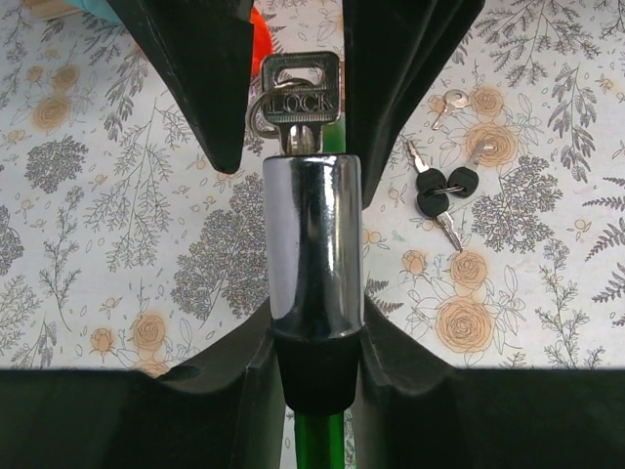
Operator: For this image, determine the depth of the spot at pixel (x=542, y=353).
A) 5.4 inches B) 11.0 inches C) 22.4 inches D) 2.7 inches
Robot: B)
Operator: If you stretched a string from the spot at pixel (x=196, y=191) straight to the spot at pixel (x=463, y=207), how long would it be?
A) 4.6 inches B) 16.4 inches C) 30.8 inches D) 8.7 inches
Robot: D)
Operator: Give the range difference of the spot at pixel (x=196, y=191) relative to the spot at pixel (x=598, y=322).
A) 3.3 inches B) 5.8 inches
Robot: A)
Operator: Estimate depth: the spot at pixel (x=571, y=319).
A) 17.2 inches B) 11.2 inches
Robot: B)
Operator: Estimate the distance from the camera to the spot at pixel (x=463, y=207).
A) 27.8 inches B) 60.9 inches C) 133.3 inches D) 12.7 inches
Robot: D)
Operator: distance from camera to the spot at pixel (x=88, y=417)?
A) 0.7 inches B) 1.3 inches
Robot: B)
